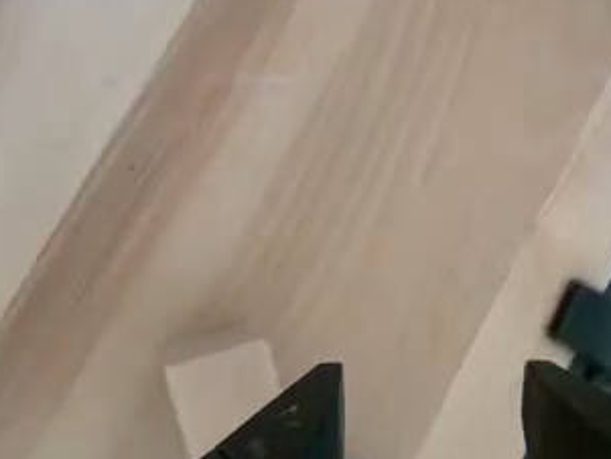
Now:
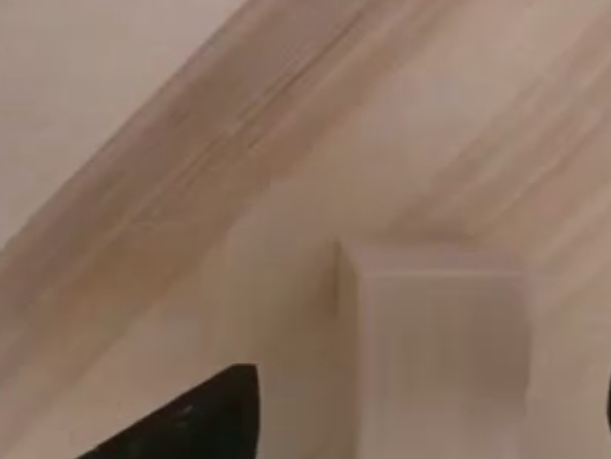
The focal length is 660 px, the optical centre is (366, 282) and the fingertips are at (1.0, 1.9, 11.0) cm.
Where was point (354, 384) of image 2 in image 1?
[179, 441]
